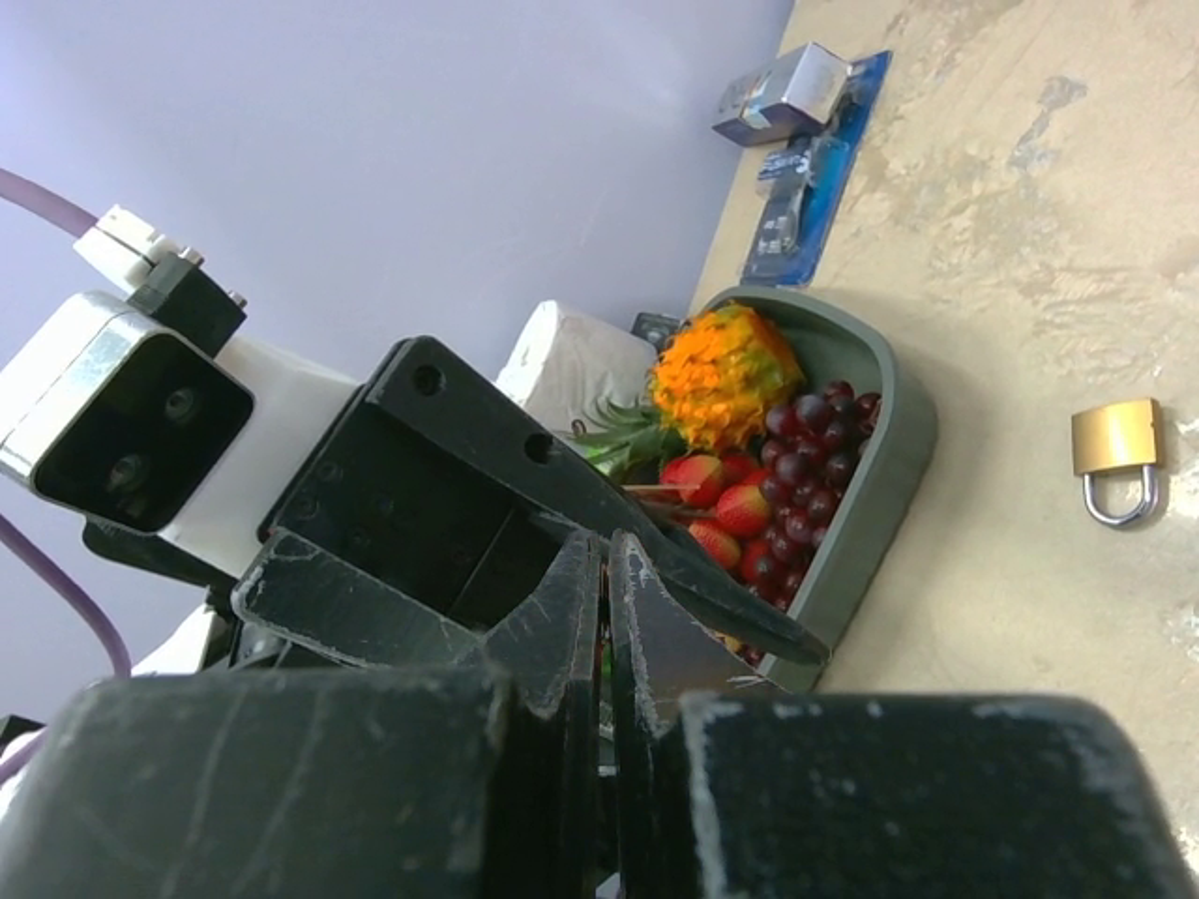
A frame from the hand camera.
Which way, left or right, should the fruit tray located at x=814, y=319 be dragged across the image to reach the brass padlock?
right
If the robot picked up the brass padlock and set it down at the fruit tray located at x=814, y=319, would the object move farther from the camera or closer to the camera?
farther
